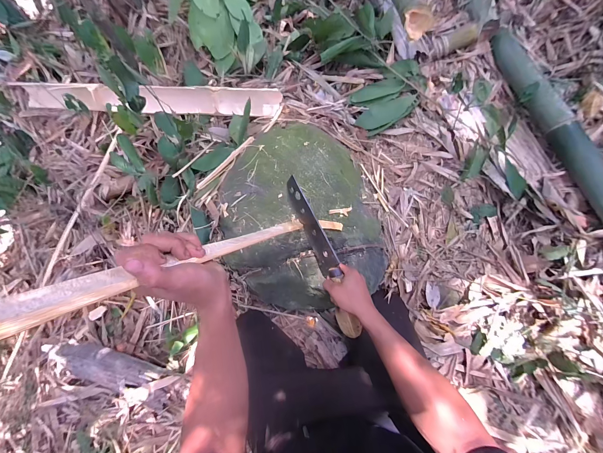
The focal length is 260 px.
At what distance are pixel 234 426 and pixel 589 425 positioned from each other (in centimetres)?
97.4

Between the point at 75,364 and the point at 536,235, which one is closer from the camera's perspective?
the point at 536,235

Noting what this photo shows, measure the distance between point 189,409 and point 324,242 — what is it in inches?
13.95

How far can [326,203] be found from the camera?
0.634 meters

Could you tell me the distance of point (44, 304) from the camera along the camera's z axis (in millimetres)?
183

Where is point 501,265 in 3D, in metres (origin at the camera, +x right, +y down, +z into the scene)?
(0.587, 0.115, 0.766)

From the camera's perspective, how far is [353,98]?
0.878 metres

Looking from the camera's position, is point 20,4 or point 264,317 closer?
point 264,317

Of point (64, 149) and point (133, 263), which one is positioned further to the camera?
point (64, 149)

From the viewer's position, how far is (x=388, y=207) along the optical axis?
0.743 meters

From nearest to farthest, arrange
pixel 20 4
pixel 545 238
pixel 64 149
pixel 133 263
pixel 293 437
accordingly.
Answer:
pixel 133 263
pixel 293 437
pixel 545 238
pixel 64 149
pixel 20 4

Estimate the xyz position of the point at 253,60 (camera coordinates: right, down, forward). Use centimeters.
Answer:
(-17.6, -60.2, 94.3)

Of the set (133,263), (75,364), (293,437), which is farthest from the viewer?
(75,364)

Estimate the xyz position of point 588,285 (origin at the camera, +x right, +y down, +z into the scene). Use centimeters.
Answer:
(81.0, 16.7, 73.6)

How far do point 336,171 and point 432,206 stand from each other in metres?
0.327

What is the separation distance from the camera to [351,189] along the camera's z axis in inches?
27.36

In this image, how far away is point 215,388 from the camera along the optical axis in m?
0.336

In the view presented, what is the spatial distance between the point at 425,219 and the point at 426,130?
297 mm

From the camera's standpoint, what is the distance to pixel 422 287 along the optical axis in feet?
2.506

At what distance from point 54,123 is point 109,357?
0.953 metres

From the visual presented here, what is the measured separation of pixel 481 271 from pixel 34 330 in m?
1.686

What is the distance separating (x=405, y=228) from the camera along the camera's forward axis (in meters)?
0.753

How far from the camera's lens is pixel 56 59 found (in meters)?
1.101
